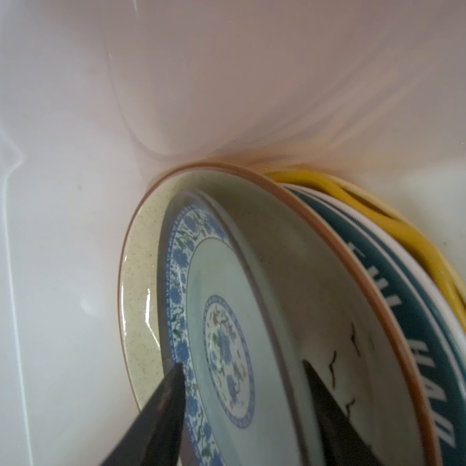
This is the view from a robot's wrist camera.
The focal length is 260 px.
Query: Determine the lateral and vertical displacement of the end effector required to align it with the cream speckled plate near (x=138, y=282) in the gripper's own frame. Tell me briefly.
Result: You'd move 6.5 cm left and 2.1 cm down.
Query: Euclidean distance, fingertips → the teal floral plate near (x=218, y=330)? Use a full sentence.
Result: The fingertips are 4.3 cm from the teal floral plate near (x=218, y=330).
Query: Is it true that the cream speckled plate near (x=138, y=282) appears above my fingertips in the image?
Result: Yes.
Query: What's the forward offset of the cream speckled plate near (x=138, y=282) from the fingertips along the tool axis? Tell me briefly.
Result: 7.8 cm more.
